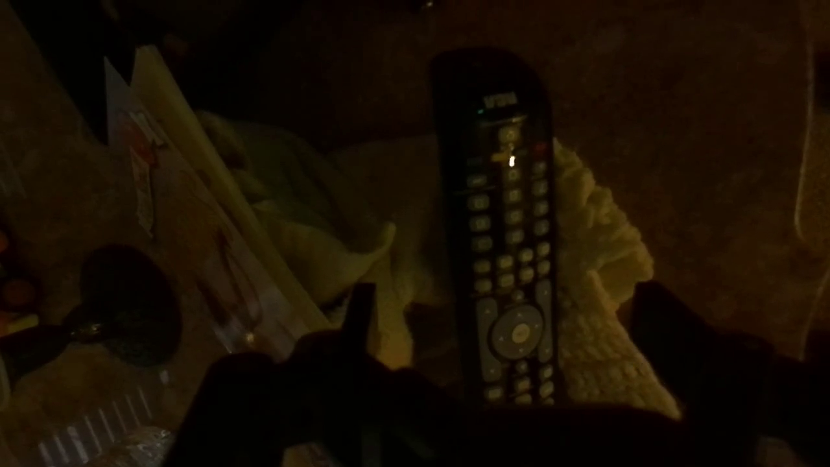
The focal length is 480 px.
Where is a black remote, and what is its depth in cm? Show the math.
Pixel: (502, 214)
Edges: (446, 233), (556, 222)
Apparent size = sqrt((556 - 446)^2 + (233 - 222)^2) = 111 px
True size ≈ 4.6 cm
Distance = focal length * true size / apparent size = 480 * 4.6 / 111 = 19.9 cm
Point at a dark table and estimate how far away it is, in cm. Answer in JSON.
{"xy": [700, 130], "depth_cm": 19.7}
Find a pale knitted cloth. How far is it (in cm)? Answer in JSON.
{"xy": [609, 344], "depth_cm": 21.7}
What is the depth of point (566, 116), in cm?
21.3
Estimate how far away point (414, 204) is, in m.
0.21
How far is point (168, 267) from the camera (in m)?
0.33
